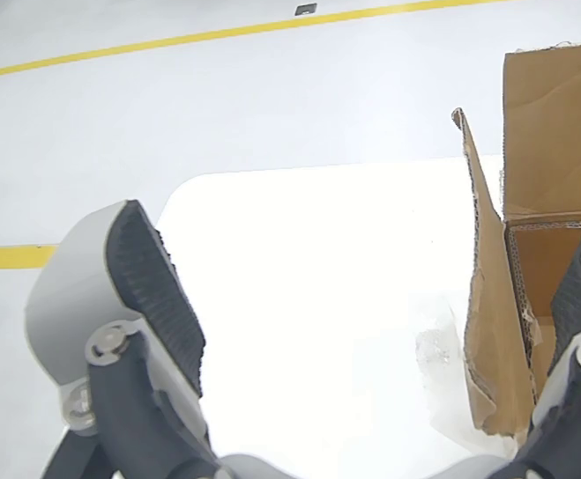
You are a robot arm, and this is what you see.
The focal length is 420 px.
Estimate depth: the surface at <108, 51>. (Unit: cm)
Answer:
around 249.9 centimeters
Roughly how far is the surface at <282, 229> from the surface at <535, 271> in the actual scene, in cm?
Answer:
around 32.2 centimeters
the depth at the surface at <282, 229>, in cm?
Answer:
around 56.5 centimeters
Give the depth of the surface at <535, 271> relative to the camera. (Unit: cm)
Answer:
around 33.1 centimeters
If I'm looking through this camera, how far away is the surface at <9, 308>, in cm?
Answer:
around 152.2 centimeters
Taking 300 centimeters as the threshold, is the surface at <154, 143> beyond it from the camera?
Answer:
no
